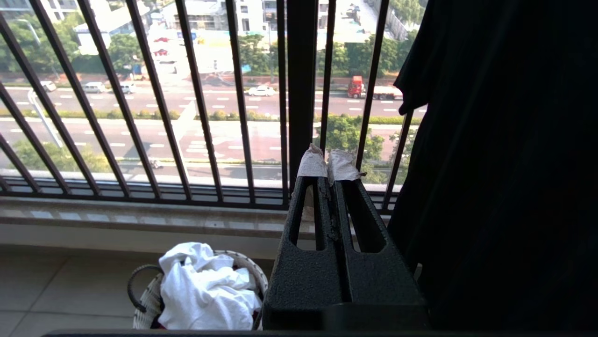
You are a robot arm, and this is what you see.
Question: What depth would a depth sensor at the camera report for the basket @ (145, 300)? Reply in plain English.
Answer: The depth is 36.3 in.

Question: Depth of pixel (179, 264) from the viewer? Reply in plain English.
Answer: The camera is 37.0 in from pixel (179, 264).

Question: Could you tell me how far apart pixel (100, 290) and the basket @ (145, 300) really are? Reply in plain English.
Answer: Straight line: 21.1 in.

Question: How much is the distance from pixel (94, 221) to pixel (179, 264)? Reply in plain English.
Answer: Just about 21.1 in.

Question: Which is farther from the spot the photo was taken from, pixel (100, 290) or pixel (283, 63)? Reply in plain English.
Answer: Pixel (100, 290) is the more distant one.

Question: what depth is pixel (72, 321) at
Reply in plain English.
Answer: Estimated at 46.8 in.

